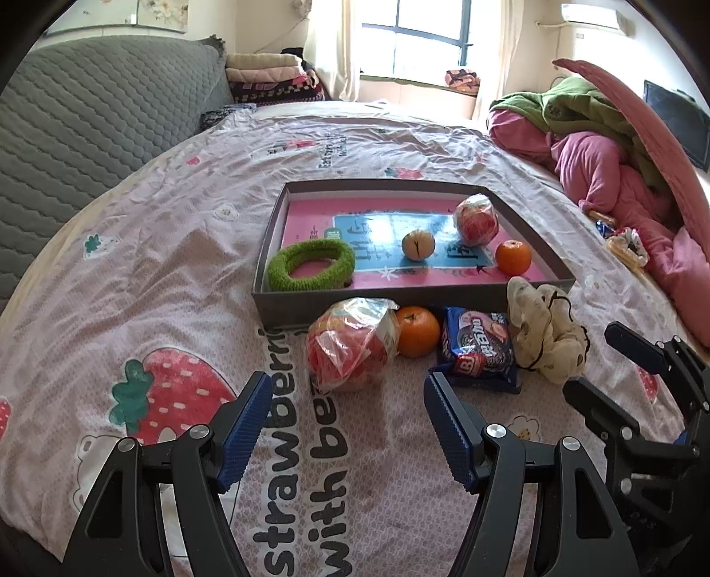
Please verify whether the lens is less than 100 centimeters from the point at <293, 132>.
yes

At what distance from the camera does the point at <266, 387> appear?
roughly 11.2 centimeters

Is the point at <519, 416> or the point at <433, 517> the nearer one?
the point at <433, 517>

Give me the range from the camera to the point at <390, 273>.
roughly 25.1 centimeters

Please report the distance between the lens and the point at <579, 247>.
roughly 33.2 centimeters

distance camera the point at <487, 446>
roughly 6.5 centimeters

